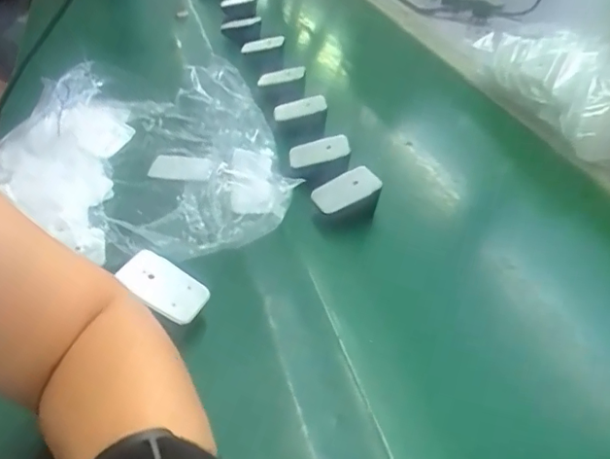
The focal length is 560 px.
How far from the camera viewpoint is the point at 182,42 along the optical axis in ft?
3.034

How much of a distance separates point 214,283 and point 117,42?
24.92 inches

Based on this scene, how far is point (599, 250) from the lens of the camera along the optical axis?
60.5 cm

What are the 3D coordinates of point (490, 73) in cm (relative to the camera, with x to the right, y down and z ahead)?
(26.1, -22.0, 78.7)

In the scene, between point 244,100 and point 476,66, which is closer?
point 244,100

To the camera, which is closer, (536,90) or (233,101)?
(233,101)

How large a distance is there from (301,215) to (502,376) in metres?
0.415

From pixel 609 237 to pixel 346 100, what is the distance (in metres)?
0.515

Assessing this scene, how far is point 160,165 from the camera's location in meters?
0.605

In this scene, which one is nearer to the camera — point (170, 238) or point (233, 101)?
point (170, 238)

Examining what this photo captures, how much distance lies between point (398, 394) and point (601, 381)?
0.913 ft

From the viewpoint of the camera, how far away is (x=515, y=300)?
0.727 metres

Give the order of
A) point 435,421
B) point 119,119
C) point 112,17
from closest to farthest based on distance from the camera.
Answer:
point 119,119 → point 435,421 → point 112,17

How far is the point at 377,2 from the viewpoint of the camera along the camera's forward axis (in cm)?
106.5

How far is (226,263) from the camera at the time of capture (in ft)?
1.595

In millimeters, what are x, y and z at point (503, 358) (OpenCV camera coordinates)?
(277, 179, 777)

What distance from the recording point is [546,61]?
0.690 meters

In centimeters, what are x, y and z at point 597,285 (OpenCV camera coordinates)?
(33.6, 6.4, 63.9)

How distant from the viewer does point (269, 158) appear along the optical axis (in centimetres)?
59.6

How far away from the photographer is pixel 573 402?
2.379 feet

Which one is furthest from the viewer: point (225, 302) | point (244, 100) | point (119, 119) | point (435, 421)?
point (435, 421)

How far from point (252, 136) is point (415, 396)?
469 mm

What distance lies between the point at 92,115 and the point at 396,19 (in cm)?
63.6
